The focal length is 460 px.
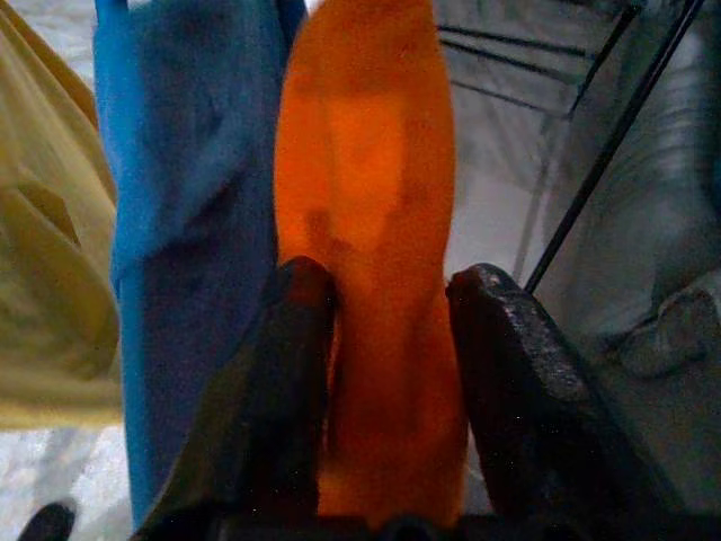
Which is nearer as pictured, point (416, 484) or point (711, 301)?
point (416, 484)

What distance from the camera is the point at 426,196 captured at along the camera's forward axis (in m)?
0.09

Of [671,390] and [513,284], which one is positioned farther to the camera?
[671,390]

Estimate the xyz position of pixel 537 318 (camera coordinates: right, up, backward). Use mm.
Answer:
(29, -9, -74)

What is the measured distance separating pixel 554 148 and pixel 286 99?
100.7 cm

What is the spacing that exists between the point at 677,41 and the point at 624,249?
0.940 feet

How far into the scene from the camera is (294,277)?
0.293ft

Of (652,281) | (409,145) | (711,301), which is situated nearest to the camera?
(409,145)

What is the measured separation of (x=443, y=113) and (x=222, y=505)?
0.272 ft

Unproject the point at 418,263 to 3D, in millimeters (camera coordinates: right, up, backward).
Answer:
(11, 0, -88)

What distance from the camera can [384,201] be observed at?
92 millimetres

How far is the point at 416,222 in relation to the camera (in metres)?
0.09

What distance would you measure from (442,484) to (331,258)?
0.157 ft

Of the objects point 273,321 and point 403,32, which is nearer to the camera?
point 273,321

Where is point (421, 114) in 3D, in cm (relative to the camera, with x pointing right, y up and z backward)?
(1.3, 3.1, -9.7)

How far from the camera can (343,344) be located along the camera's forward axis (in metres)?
0.09

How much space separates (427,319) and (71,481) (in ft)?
2.70

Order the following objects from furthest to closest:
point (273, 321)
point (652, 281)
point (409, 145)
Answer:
1. point (652, 281)
2. point (409, 145)
3. point (273, 321)

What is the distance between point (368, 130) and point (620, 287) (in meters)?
0.49

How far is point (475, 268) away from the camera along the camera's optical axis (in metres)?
0.09

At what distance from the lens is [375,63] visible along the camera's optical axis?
0.10 meters

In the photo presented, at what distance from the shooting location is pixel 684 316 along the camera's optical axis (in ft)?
1.27

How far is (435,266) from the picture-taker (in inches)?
3.49
